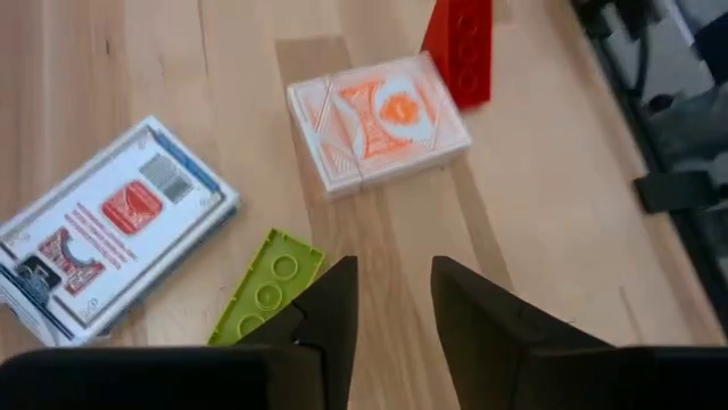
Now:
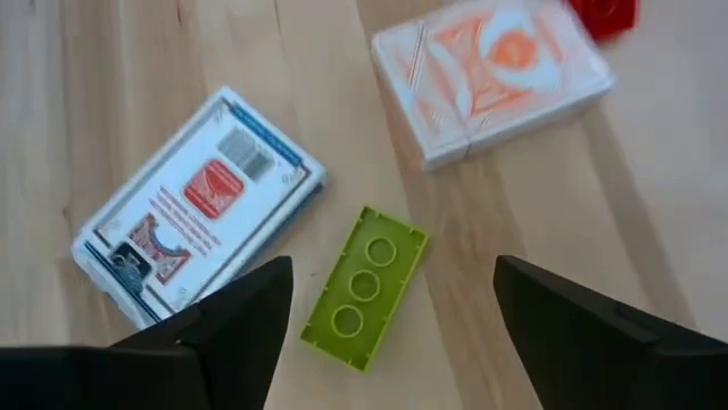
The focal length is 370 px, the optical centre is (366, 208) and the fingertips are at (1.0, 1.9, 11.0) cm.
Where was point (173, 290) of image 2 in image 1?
[83, 301]
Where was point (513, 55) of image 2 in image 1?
[399, 113]
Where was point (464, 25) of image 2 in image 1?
[363, 86]
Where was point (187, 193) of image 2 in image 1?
[105, 210]
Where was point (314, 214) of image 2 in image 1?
[227, 234]
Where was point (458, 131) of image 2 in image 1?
[354, 170]
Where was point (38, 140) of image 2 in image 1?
out of view
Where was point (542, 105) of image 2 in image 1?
[419, 154]
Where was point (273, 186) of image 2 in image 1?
[191, 207]
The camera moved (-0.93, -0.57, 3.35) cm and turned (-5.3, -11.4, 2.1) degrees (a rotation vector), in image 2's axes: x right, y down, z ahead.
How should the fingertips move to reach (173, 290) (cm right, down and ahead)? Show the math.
Same point in image 1: (83, 301)
Lens distortion: small
With the camera's turn undone = (83, 301) rotated by (5.3, 11.4, -2.1) degrees = (192, 264)
Parallax in y = 264 − 290 = -26 px
Pixels from centre = 264 − 208 = 56 px
Depth = (focal length × move down − pixels from centre × move ahead) / parallax = (370 × (-0.57) − 56 × 3.35) / (-26) = (-210.9 − 187.6) / (-26) = -398.5 / (-26) = 15.3 cm
Right of the camera = (x − centre x) × depth / focal length = (173 − 366) × 15.3 / 370 = -8.0 cm
Down from the camera = (y − centre y) × depth / focal length = (290 − 208) × 15.3 / 370 = 3.4 cm
Offset = (right, down, depth) − fingertips = (-8.0, 3.4, 15.3) − (1.0, 1.9, 11.0) = (-9.0, 1.5, 4.3) cm
If I closed now, would that point be between the fingertips? no
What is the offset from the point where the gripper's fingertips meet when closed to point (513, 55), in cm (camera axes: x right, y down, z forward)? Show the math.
Same point in image 1: (399, 113)
Lens distortion: small
With the camera's turn undone = (399, 113) rotated by (5.3, 11.4, -2.1) degrees = (473, 68)
Parallax in x = 473 − 513 = -40 px
Pixels from centre = 473 − 366 = 107 px
Depth = (focal length × move right − pixels from centre × move ahead) / parallax = (370 × (-0.93) − 107 × 3.35) / (-40) = (-344.1 − 358.45) / (-40) = -702.55 / (-40) = 17.6 cm
Right of the camera ≈ 7.1 cm
Down from the camera ≈ -7.4 cm
Offset = (right, down, depth) − fingertips = (7.1, -7.4, 17.6) − (1.0, 1.9, 11.0) = (6.1, -9.3, 6.6) cm
If I closed now, would that point be between the fingertips? no
